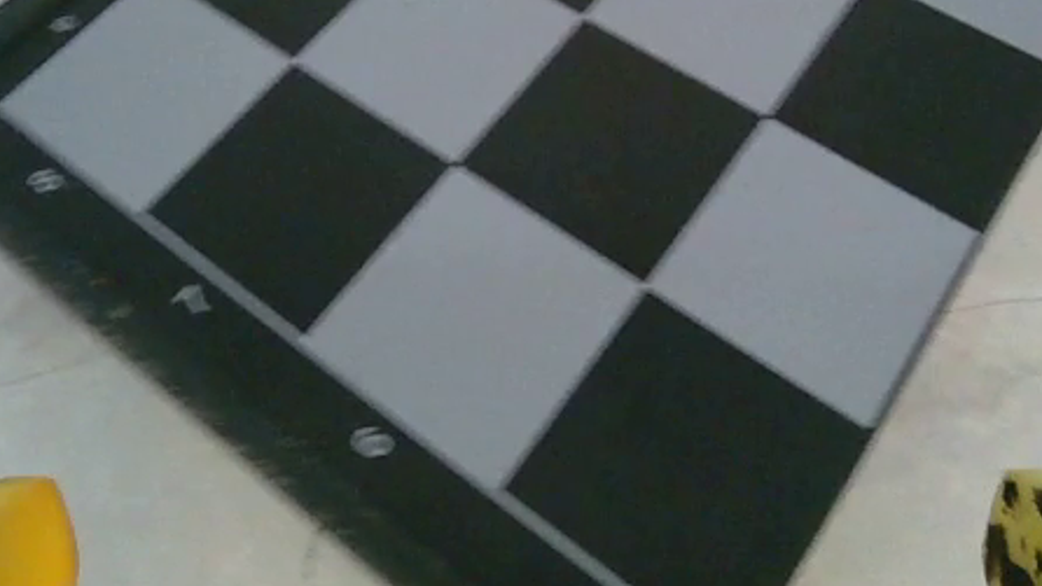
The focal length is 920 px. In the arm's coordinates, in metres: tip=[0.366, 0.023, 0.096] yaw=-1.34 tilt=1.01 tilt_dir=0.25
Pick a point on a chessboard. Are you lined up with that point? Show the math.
Chessboard: pixel (664, 59)
Going straight down, the gripper lands at: (536, 583)
Gap right in the picture ≈ 0.025 m
Gap up in the picture ≈ 0.091 m
Picture right, in the arm's axes = (cos(yaw), sin(yaw)) = (cos(-1.34), sin(-1.34)) = (0.229, -0.973)
Picture up, in the arm's axes = (-sin(yaw), cos(yaw)) = (0.973, 0.229)
Move = gap right × picture right + gap up × picture up = 0.025 × (0.229, -0.973) + 0.091 × (0.973, 0.229) = (0.094, -0.003) m
Goal = tip + move = (0.366, 0.023) + (0.094, -0.003) = (0.460, 0.020) m
Length of the move = √(0.094² + (-0.003)²) = 0.094 m
Lined up (within 0.02 m)? 0.094 ≥ 0.02, so no
